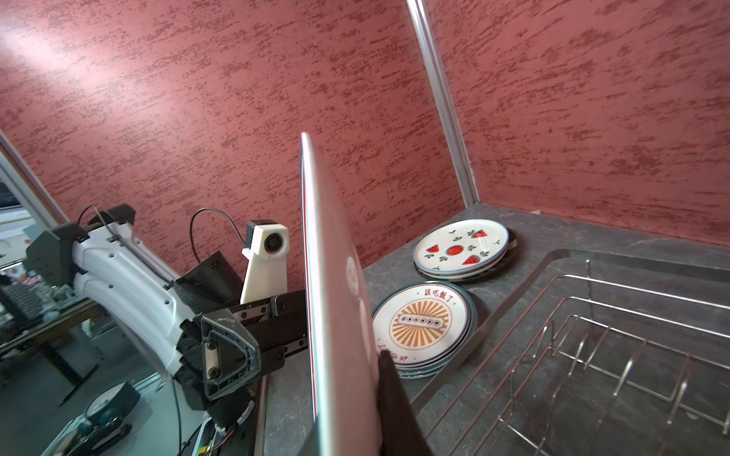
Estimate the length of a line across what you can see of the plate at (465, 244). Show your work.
Actual size ~ 20.5 cm
Edge pixels: (413, 257), (508, 236)
Size in the image = sqrt((508 - 413)**2 + (257 - 236)**2) = 97 px
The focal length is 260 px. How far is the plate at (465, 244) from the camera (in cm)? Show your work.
Distance = focal length * actual size / size in the image = 260 * 20.5 / 97 = 54.9 cm
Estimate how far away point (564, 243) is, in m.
0.498
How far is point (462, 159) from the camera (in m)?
0.827
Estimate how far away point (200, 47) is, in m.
0.607
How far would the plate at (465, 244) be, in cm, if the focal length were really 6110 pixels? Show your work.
Distance = focal length * actual size / size in the image = 6110 * 20.5 / 97 = 1291.3 cm
